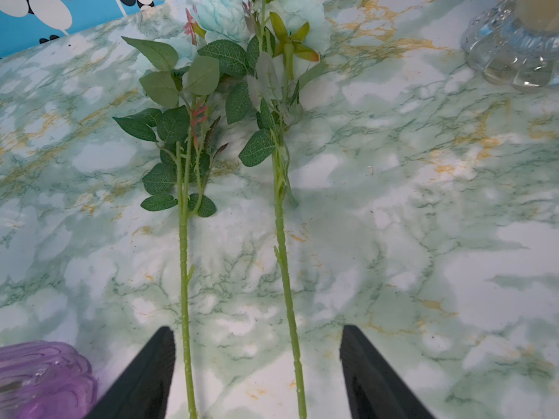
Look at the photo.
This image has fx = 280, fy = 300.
If the gripper is at the image centre, which way, right or left, must it move in the image to reach the vase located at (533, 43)?
Right.
Moving the vase the least distance sideways to touch a side border, which border, right or left, would it touch?
Right.
